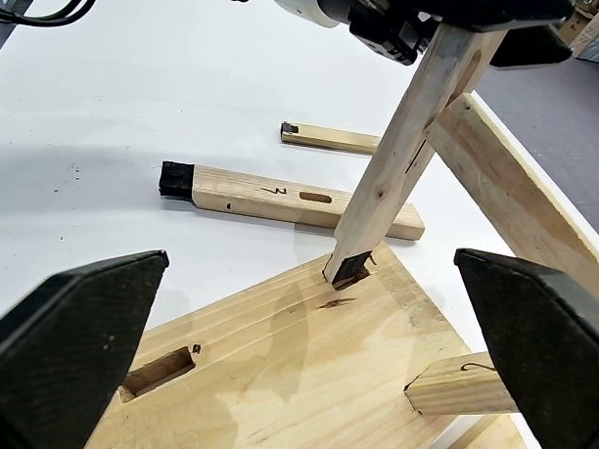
the spot at (319, 192) depth value: 11.3 inches.
the spot at (215, 149) z-depth: 12.7 inches.
viewer distance to the spot at (175, 350): 6.7 inches.
the spot at (335, 399) depth value: 6.8 inches.
more remote of the spot at (361, 256) and the spot at (338, 114): The spot at (338, 114).
the spot at (308, 10) depth value: 8.4 inches.
the spot at (338, 114) distance from the spot at (308, 10): 8.4 inches.
straight-line distance the spot at (335, 399) to the spot at (215, 149): 10.3 inches.
